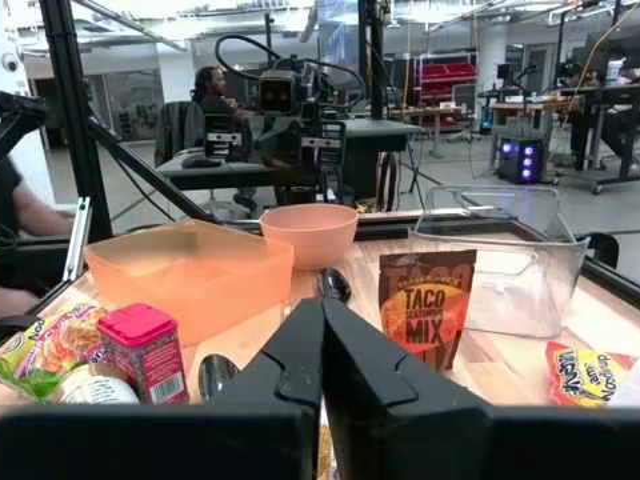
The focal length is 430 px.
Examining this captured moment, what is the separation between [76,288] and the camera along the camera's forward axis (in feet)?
1.98

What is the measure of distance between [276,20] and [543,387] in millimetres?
4512

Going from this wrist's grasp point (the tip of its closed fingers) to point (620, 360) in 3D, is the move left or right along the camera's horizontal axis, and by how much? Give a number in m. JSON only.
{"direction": "right", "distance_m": 0.231}

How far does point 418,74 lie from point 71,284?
4.65 meters

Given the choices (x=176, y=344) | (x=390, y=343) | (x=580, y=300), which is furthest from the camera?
(x=580, y=300)

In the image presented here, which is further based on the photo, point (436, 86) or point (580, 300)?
point (436, 86)

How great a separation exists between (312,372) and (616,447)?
0.04 metres

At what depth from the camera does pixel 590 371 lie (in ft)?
1.12

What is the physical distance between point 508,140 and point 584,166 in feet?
2.90

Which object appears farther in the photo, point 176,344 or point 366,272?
point 366,272

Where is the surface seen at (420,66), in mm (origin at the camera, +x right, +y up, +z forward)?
(1040, 1819, 4652)

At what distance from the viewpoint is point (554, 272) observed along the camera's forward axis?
1.418ft

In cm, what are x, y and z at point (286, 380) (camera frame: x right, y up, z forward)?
(-0.5, -2.1, 6.4)

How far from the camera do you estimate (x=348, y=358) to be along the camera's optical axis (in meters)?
0.08

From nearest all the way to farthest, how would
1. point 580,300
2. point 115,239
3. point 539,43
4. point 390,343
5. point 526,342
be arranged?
point 390,343 → point 526,342 → point 580,300 → point 115,239 → point 539,43

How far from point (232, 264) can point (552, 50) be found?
5116 mm

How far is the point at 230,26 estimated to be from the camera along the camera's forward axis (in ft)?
13.88

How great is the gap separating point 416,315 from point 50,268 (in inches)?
27.59

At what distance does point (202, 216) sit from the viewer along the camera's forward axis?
74.8 centimetres

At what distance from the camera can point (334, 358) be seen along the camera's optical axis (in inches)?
3.33

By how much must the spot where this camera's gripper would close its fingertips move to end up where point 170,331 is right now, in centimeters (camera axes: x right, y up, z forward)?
(-12.2, -5.5, 23.2)

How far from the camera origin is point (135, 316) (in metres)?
0.35

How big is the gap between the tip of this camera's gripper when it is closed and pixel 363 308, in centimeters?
43.4

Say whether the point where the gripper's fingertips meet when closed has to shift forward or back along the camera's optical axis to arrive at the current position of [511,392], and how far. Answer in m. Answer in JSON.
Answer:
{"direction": "forward", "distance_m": 0.276}

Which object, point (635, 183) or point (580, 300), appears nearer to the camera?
point (580, 300)

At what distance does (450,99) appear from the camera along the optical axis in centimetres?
478.2

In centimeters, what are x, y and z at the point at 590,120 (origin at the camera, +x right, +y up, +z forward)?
(268.8, 119.4, 459.1)
